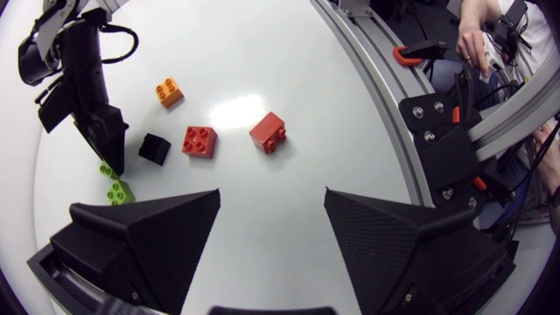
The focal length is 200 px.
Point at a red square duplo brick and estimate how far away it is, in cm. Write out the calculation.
Position in the image: (267, 132)
Opposite edges: (257, 145), (282, 120)
Size in pixels = √((282 − 257)² + (145 − 120)²) = 35 px
True size ≈ 3.5 cm
Depth = focal length × true size ÷ size in pixels = 200 × 3.5 ÷ 35 = 20.0 cm
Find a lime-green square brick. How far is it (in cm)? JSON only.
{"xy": [119, 193], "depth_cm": 19.4}
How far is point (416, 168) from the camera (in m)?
0.161
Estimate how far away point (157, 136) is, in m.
0.216
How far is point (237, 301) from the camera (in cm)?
15.9
